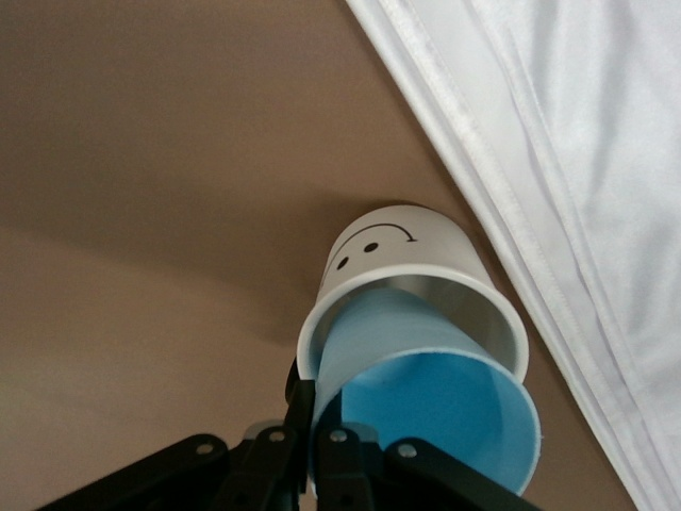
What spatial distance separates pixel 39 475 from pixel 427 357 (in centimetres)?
35.8

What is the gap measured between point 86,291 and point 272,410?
15.1 cm

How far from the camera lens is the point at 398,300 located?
17.7cm

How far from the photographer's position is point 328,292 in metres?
0.161

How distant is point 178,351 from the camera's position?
28.4 centimetres

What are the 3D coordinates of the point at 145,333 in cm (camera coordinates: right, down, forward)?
(-13.5, 5.0, 28.0)

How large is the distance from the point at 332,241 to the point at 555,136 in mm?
129

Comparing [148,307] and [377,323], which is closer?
[377,323]

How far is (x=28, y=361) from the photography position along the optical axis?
0.297 meters

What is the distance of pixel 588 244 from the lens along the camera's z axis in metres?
0.232

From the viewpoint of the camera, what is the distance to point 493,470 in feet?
0.506

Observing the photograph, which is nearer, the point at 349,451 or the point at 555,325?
the point at 349,451

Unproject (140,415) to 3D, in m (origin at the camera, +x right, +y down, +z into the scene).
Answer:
(-0.155, 0.119, 0.312)

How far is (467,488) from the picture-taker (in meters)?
0.095

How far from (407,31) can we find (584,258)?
158 millimetres

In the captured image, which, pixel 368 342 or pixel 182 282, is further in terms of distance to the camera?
pixel 182 282

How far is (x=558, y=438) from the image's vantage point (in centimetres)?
29.8

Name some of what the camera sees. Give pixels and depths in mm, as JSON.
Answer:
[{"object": "white mug", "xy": [404, 257], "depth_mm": 161}, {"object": "blue cup", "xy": [427, 405], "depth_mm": 193}]
